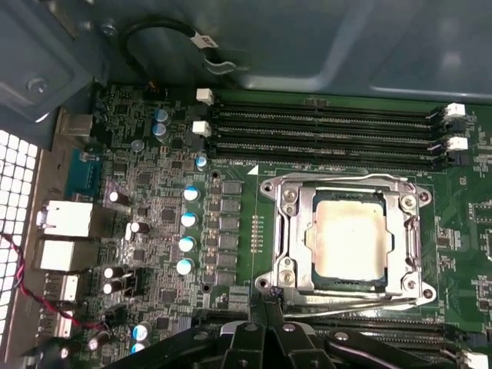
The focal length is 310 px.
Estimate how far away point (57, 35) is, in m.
0.118
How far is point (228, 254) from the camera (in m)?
0.172
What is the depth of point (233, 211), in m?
0.177
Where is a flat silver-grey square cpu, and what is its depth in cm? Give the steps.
Location: (347, 237)
Edge pixels: (342, 279), (350, 201)
Size in the image = √((350 - 342)² + (279 - 201)²) = 78 px
Physical size ≈ 4.4 cm
Depth = focal length · physical size / size in the image = 310 · 4.4 / 78 = 17.5 cm
